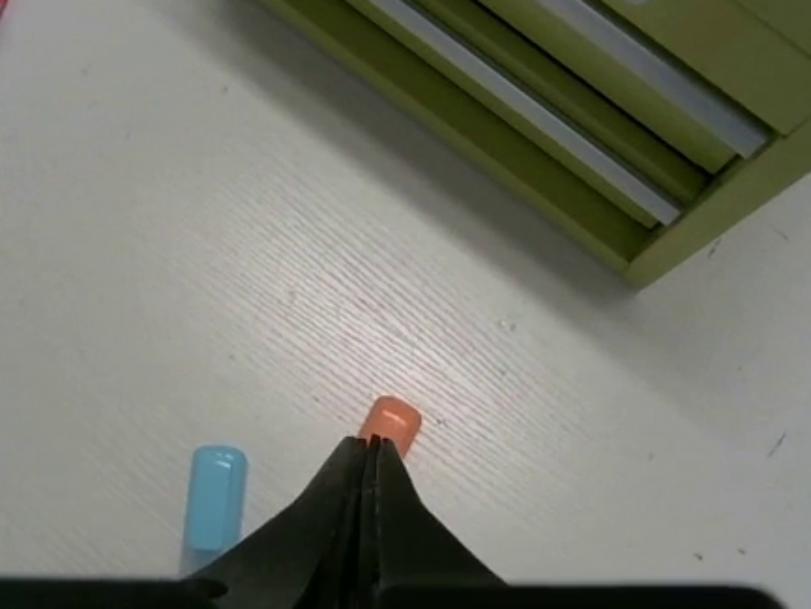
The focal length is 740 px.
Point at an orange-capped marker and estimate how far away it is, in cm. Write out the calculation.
Pixel: (392, 418)
Opposite edges: (370, 413), (416, 434)
Size in pixels = sqrt((416 - 370)^2 + (434 - 413)^2) = 51 px
Real size ≈ 2.3 cm
Distance = focal length * real size / size in pixels = 740 * 2.3 / 51 = 33.4 cm
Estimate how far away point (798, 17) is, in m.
0.192
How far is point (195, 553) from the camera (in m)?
0.329
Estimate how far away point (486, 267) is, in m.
0.366
